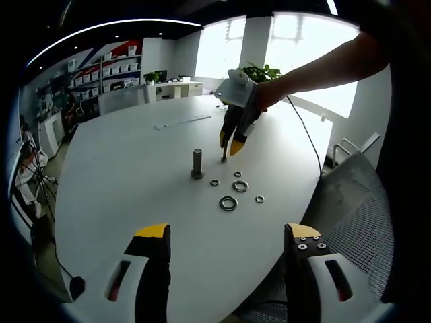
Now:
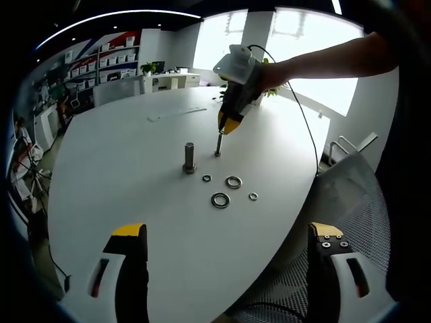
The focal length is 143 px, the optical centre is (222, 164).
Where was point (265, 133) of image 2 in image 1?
[269, 139]
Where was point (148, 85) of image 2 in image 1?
[152, 94]
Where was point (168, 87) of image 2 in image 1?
[171, 95]
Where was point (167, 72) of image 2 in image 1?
[170, 81]
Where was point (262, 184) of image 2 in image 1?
[267, 188]
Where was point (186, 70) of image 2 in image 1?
[188, 78]
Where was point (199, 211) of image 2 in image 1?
[207, 214]
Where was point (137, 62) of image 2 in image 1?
[140, 72]
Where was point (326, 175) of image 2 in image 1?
[329, 177]
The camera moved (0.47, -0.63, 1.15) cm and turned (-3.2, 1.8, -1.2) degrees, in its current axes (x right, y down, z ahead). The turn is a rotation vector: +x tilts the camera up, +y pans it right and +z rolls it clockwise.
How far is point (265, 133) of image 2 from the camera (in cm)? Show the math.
Same point in image 1: (269, 139)
Lens distortion: small
With the camera's turn undone = (269, 139) rotated by (3.2, -1.8, 1.2) degrees = (265, 132)
Disparity in y = 132 - 133 = -1 px, too small to triangulate
Depth ≈ 54.6 cm
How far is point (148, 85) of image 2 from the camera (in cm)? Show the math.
Same point in image 1: (152, 94)
Lens distortion: too large to triangulate
Depth ≈ 267.0 cm
